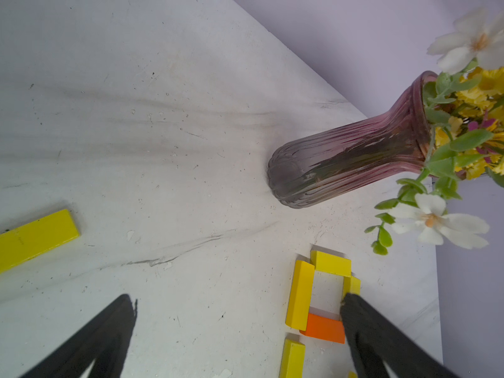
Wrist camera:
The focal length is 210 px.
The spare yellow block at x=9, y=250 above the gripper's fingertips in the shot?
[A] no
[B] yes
B
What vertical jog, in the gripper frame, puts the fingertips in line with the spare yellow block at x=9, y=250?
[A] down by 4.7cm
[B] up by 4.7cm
A
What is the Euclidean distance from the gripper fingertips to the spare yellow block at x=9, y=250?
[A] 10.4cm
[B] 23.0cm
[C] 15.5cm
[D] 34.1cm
B
